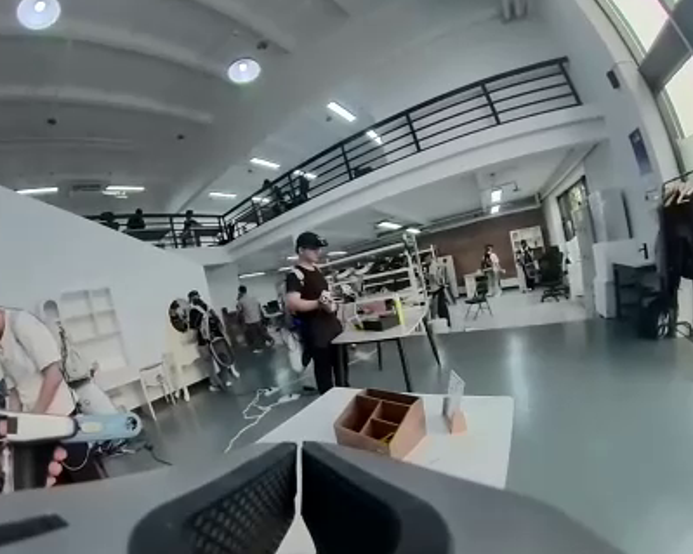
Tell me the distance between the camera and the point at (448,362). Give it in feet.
9.7 feet
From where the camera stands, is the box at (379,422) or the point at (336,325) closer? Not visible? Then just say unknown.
The box at (379,422)
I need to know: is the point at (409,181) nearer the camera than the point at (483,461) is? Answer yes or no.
No
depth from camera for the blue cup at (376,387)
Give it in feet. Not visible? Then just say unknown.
unknown
